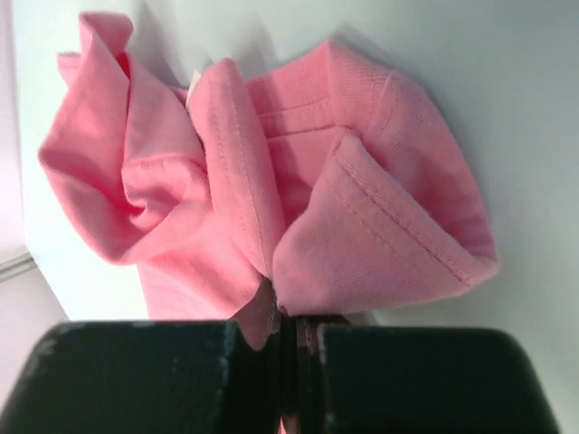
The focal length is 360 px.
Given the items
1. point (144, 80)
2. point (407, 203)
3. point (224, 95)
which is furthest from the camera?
point (144, 80)

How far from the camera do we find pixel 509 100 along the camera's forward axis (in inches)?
4.06

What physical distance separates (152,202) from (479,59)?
0.165 m

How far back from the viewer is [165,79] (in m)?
0.205

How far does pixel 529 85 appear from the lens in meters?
0.099

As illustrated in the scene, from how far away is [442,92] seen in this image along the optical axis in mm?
114

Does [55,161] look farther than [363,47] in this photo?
Yes

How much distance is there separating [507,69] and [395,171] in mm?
45

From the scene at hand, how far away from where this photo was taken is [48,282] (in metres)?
0.733

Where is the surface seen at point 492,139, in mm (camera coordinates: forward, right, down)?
(110, 62, -20)

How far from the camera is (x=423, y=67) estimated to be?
115mm

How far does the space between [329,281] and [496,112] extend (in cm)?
7.3

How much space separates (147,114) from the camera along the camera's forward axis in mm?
192

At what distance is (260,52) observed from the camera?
15.5cm

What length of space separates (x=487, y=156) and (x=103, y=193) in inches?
7.73

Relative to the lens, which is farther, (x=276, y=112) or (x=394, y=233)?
(x=276, y=112)

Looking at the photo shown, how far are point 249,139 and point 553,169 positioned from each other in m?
0.110

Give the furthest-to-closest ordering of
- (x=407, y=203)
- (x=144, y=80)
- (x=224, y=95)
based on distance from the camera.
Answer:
1. (x=144, y=80)
2. (x=224, y=95)
3. (x=407, y=203)

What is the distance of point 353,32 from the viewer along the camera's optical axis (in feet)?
0.411

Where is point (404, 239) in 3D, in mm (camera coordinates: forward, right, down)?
(111, 35, 11)

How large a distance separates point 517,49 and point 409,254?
6.5cm

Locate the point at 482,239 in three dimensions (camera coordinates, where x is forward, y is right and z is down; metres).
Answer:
(0.123, 0.067, 0.013)

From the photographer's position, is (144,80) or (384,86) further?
(144,80)
